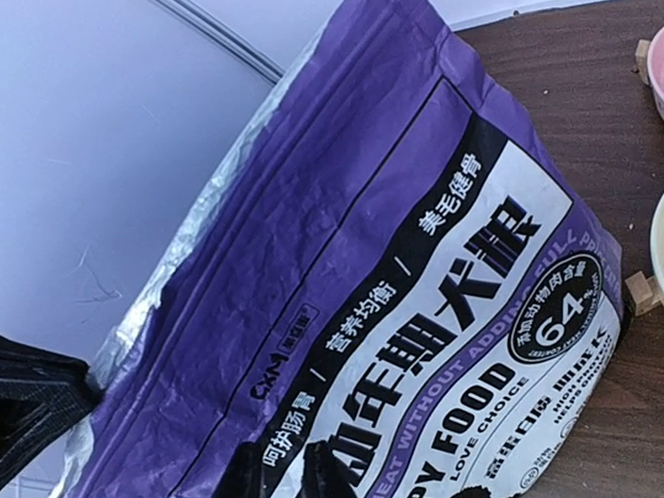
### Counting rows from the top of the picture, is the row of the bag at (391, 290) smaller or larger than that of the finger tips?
The row number is smaller for the bag at (391, 290).

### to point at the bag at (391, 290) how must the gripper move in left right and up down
Move 3.8 cm to the right and 1.3 cm up.

